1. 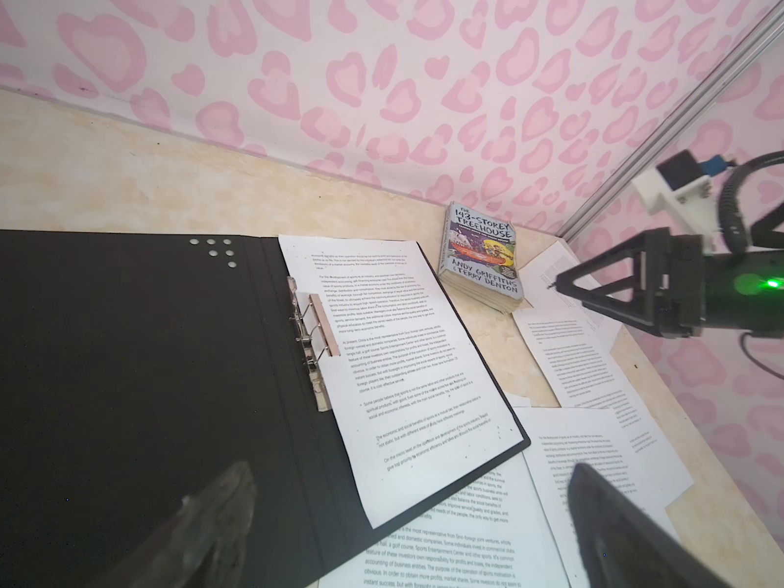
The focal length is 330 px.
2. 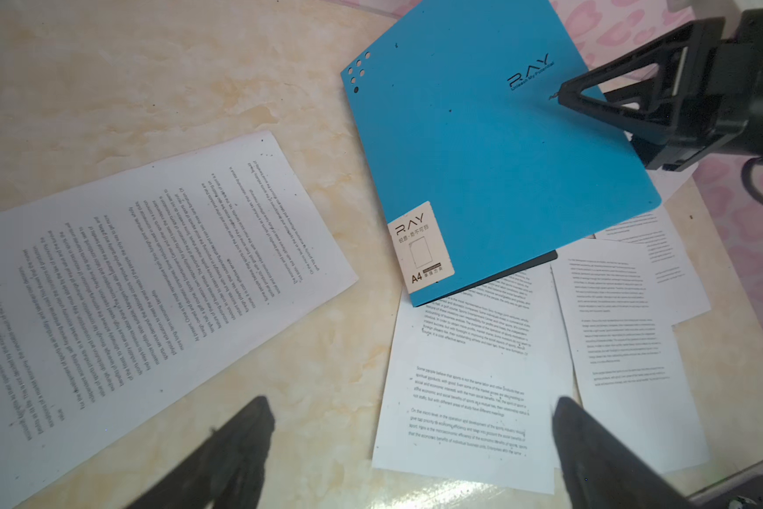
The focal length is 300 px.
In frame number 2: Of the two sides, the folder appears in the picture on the right.
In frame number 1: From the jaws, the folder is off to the left as seen in the photo.
